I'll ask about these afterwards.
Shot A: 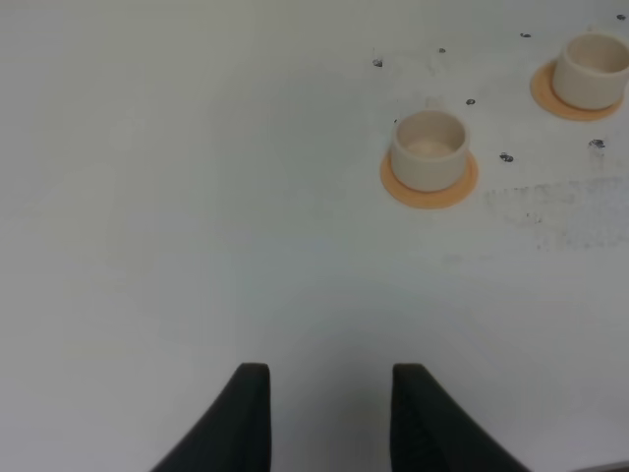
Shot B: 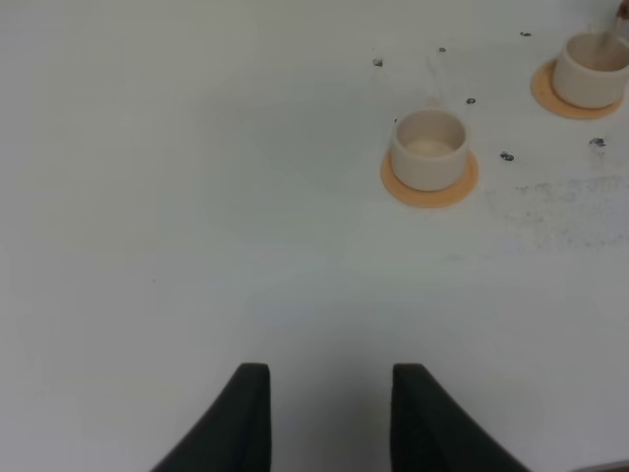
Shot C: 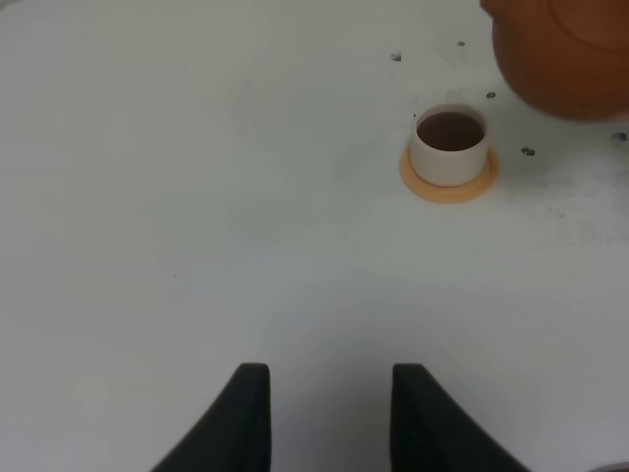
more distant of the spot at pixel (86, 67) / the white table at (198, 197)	The spot at pixel (86, 67)
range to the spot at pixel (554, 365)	34.9cm
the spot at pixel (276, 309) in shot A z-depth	39.1cm
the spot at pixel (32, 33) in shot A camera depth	61.3cm
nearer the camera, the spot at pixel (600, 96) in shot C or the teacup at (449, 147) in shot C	The spot at pixel (600, 96) in shot C
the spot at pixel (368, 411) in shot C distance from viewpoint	34.4cm
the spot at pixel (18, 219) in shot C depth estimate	46.4cm
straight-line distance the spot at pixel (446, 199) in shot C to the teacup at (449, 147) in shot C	4.1cm
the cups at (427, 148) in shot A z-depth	45.2cm
